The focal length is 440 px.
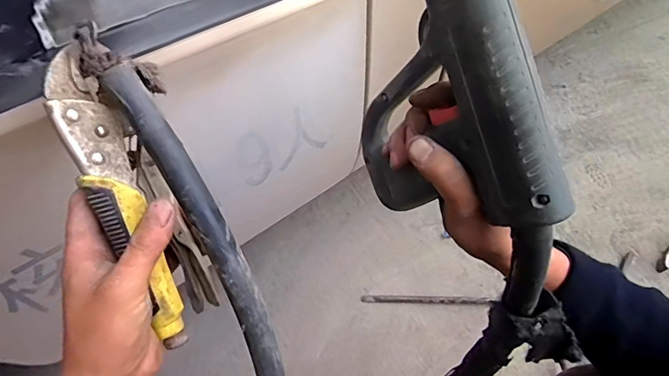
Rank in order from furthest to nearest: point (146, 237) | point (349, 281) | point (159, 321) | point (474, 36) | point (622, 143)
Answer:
1. point (622, 143)
2. point (349, 281)
3. point (159, 321)
4. point (146, 237)
5. point (474, 36)

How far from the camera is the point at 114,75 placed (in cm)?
29.3

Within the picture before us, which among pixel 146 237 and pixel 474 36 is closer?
pixel 474 36

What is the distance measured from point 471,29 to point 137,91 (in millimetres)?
215

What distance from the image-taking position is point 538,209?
232mm

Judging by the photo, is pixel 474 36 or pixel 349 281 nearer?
pixel 474 36

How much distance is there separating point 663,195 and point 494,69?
3.846ft

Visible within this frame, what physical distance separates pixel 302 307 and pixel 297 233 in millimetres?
189

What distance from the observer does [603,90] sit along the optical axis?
133.1cm

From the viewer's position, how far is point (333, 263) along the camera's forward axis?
3.347 feet

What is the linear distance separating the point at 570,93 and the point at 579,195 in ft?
1.35

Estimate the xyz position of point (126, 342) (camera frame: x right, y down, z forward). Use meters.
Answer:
(-0.125, 0.094, 0.285)

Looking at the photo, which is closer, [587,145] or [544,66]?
[587,145]

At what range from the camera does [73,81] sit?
305mm

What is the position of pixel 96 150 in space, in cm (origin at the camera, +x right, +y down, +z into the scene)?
(-15.7, -2.5, 31.1)

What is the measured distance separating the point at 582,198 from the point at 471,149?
1.01 meters

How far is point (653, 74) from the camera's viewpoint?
1.35m

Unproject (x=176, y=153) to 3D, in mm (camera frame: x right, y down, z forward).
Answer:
(-103, -23, 302)

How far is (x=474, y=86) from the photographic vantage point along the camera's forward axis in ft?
0.78

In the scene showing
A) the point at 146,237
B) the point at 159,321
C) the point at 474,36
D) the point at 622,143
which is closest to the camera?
the point at 474,36

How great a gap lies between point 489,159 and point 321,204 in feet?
2.93

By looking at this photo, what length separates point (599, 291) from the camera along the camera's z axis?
0.33 m

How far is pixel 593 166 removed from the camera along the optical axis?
1.15m
